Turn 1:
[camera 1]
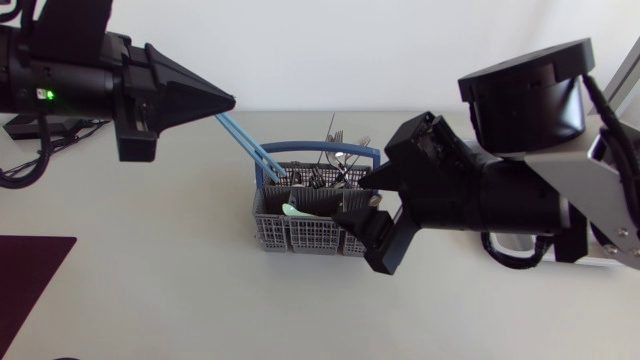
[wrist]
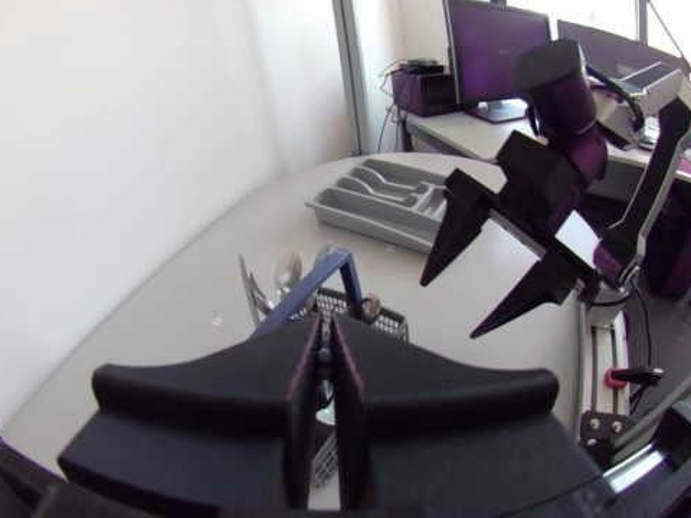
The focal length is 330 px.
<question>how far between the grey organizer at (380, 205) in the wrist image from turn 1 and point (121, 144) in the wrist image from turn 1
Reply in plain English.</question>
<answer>The estimated distance from point (121, 144) in the wrist image from turn 1 to the grey organizer at (380, 205) in the wrist image from turn 1 is 23.9 inches.</answer>
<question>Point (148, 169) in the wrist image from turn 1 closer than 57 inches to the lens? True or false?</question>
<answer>True</answer>
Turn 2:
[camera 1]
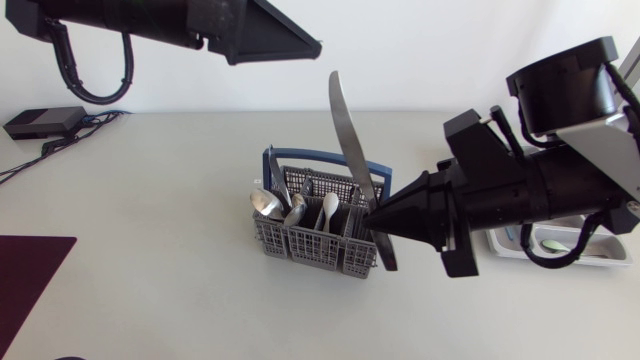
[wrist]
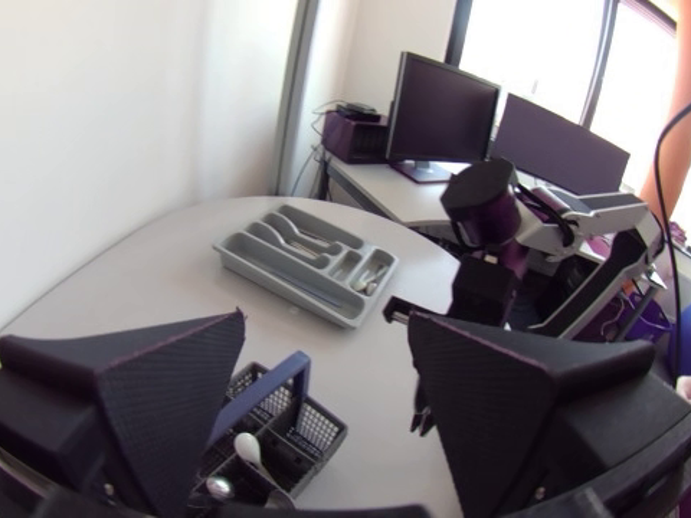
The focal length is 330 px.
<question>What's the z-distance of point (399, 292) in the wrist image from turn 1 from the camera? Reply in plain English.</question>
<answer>Along the camera's viewing axis, point (399, 292) in the wrist image from turn 1 is 22.9 inches out.</answer>
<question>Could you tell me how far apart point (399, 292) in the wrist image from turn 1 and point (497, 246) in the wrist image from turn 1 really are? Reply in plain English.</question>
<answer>The distance separating point (399, 292) in the wrist image from turn 1 and point (497, 246) in the wrist image from turn 1 is roughly 9.8 inches.</answer>
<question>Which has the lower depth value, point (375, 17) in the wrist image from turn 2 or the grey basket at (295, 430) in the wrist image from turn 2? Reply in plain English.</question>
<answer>Weighing point (375, 17) in the wrist image from turn 2 against the grey basket at (295, 430) in the wrist image from turn 2 for camera distance, the nearer is the grey basket at (295, 430) in the wrist image from turn 2.</answer>
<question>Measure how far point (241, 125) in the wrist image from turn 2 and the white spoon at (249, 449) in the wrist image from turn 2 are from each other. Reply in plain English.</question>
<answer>As the crow flies, point (241, 125) in the wrist image from turn 2 to the white spoon at (249, 449) in the wrist image from turn 2 is 42.6 inches.</answer>
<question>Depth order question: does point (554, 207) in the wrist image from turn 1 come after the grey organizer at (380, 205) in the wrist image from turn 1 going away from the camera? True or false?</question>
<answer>False</answer>
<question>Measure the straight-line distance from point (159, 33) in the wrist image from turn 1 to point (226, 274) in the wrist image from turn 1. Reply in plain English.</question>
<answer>The segment joining point (159, 33) in the wrist image from turn 1 and point (226, 274) in the wrist image from turn 1 has a length of 23.6 inches.</answer>
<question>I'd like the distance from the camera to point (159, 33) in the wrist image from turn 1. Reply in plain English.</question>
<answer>The z-distance from the camera to point (159, 33) in the wrist image from turn 1 is 20.9 inches.</answer>
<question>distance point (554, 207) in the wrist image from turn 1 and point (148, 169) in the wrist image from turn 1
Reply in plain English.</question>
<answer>Point (554, 207) in the wrist image from turn 1 and point (148, 169) in the wrist image from turn 1 sit about 30.4 inches from each other.</answer>
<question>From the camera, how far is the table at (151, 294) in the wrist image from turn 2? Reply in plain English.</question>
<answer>The scene depth at the table at (151, 294) in the wrist image from turn 2 is 23.0 inches.</answer>
